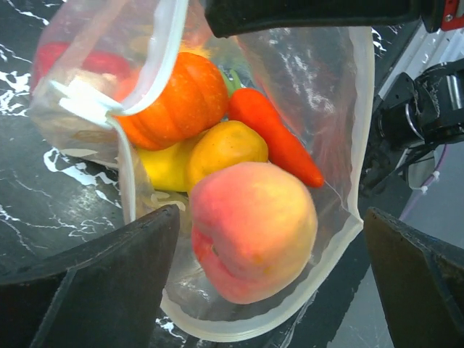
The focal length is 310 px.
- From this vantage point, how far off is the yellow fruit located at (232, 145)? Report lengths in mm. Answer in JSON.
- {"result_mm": 205}
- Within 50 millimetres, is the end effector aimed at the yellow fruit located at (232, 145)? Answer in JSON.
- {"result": true}
